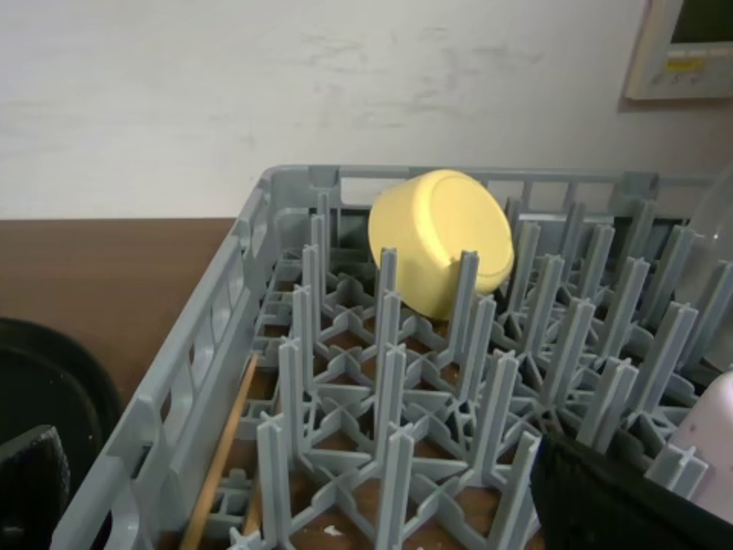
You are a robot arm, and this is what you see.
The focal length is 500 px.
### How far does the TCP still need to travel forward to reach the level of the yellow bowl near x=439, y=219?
27.1 centimetres

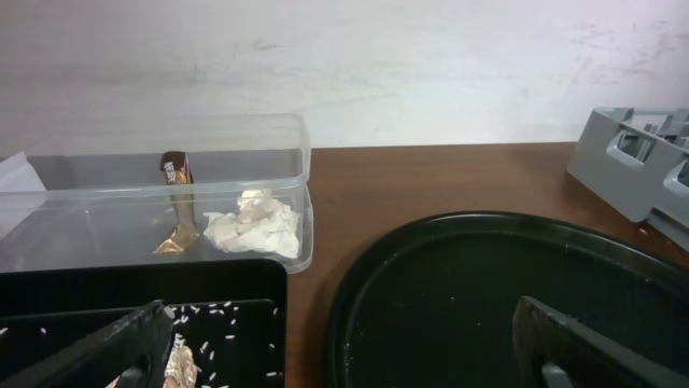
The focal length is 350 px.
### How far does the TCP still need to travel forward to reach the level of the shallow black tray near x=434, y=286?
19.3 centimetres

